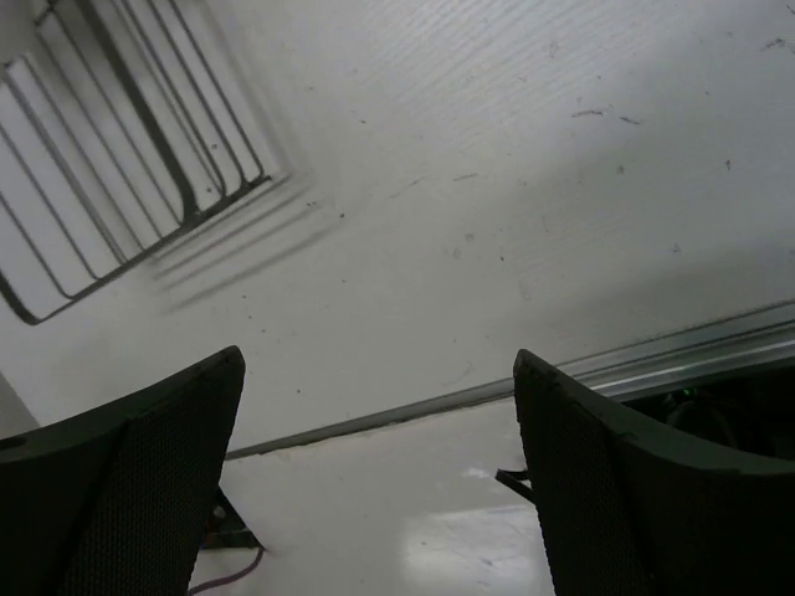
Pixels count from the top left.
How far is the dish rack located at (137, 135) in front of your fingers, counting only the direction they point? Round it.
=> ~0.30 m
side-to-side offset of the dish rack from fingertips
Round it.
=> left by 0.22 m
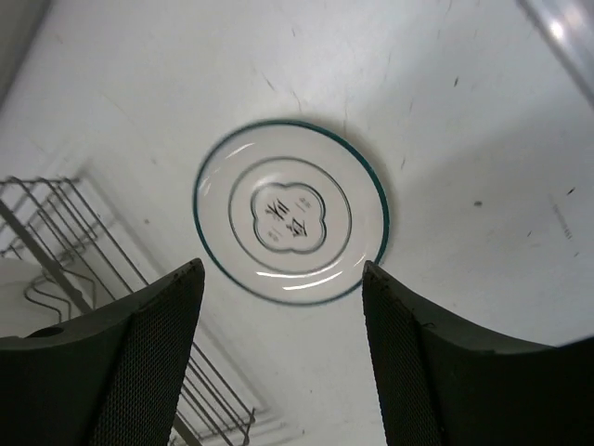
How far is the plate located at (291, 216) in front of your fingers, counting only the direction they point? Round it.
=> ~0.15 m
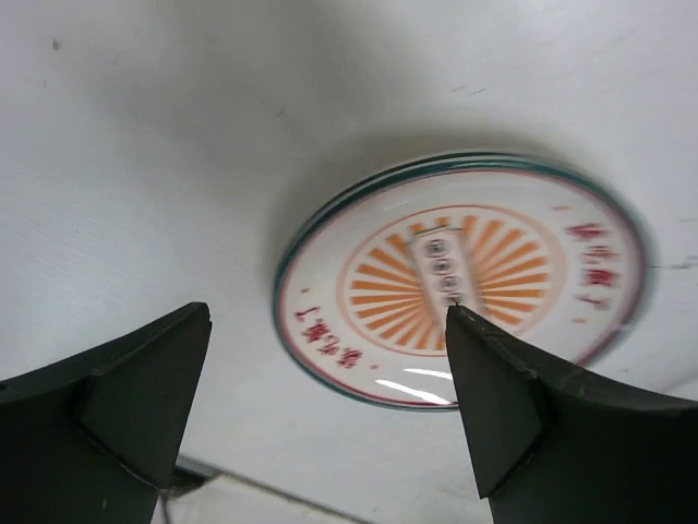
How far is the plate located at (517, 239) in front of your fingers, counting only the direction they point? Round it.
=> ~0.08 m
